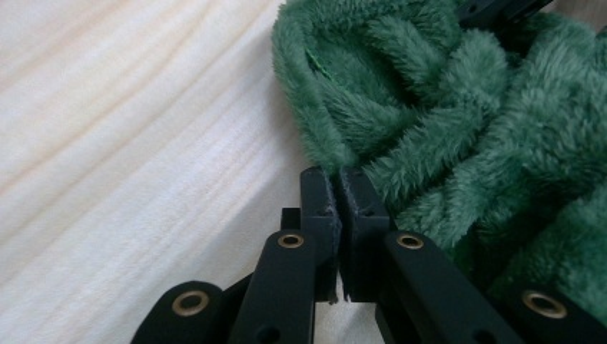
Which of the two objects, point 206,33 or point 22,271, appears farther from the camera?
point 206,33

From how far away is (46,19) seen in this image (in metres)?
0.129

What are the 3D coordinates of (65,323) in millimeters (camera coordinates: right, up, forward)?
(-73, -46, 94)

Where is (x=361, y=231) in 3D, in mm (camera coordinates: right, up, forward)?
(13, -14, 73)

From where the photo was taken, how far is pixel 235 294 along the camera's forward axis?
0.064 metres

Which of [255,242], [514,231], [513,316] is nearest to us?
[513,316]

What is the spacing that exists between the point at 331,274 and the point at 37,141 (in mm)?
115

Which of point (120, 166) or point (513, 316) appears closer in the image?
point (513, 316)

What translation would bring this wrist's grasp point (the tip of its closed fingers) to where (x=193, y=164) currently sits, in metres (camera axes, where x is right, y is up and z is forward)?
(-0.051, 0.010, 0.003)

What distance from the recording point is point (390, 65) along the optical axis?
0.402 ft

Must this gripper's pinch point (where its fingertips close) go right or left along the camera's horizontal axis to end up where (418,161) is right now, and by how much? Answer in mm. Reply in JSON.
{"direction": "right", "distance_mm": 24}

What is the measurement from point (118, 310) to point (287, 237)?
68mm

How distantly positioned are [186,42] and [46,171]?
0.073 metres

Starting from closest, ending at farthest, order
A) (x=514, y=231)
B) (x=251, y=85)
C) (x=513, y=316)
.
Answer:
(x=513, y=316) → (x=514, y=231) → (x=251, y=85)

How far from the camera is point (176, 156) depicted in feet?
0.382

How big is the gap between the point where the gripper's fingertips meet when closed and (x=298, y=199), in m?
0.012

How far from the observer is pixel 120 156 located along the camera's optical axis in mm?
113

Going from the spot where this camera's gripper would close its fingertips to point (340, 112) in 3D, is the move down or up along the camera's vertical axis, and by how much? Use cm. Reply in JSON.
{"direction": "up", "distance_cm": 2.6}

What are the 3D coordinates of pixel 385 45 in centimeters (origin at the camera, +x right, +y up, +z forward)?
(3.2, 5.0, 12.2)

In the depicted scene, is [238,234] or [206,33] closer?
[238,234]

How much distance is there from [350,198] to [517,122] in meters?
0.060

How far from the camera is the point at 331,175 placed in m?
0.095

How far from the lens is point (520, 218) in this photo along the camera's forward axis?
0.274ft

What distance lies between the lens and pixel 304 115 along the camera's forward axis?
96mm

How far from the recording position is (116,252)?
0.337 ft

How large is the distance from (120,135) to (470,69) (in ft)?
0.417

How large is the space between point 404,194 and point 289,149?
51 millimetres
